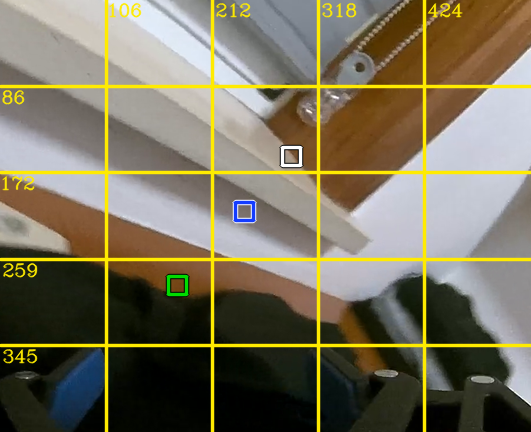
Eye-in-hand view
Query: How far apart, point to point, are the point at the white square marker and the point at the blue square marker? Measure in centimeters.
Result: 7.7 cm
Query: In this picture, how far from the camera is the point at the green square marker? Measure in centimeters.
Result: 33.7 cm
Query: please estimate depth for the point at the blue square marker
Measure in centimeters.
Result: 40.4 cm
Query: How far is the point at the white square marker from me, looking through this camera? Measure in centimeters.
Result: 43.4 cm
